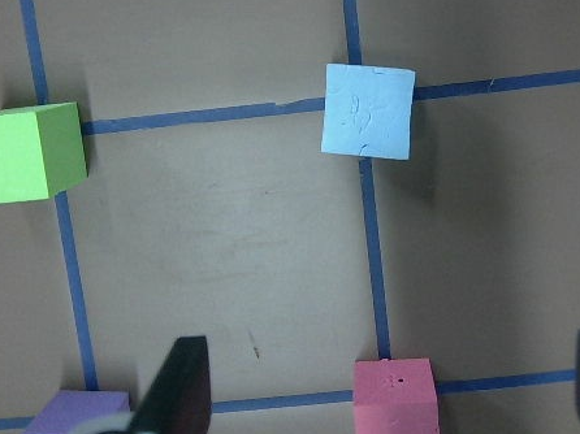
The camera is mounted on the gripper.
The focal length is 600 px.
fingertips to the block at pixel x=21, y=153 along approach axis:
24.7 centimeters.
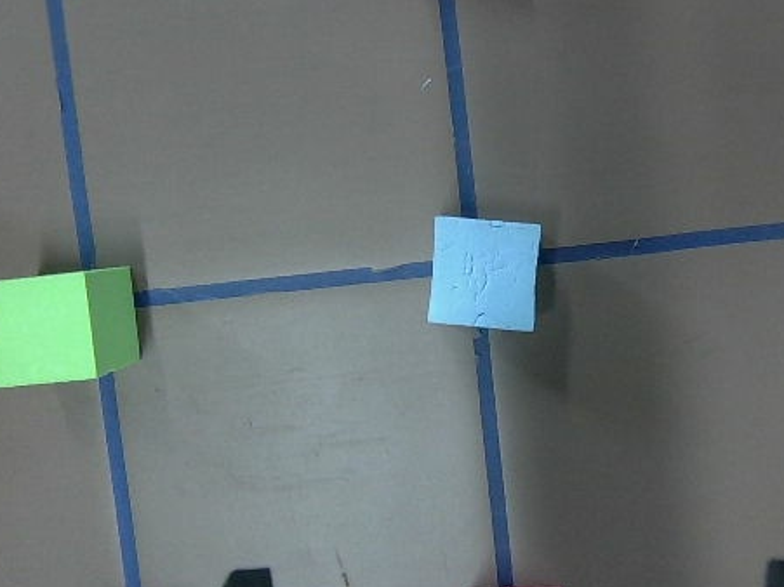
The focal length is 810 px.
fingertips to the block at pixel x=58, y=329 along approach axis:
28.9 centimeters.
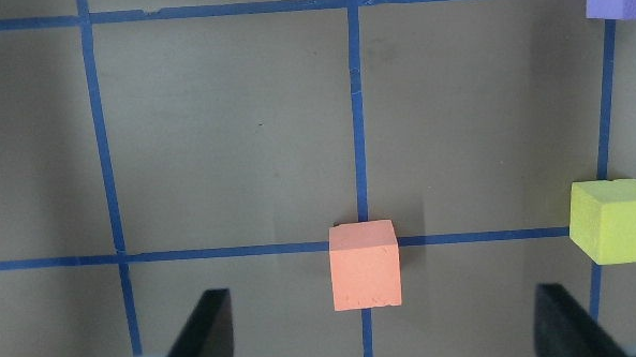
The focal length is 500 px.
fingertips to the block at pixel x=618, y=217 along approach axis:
26.3 centimeters.
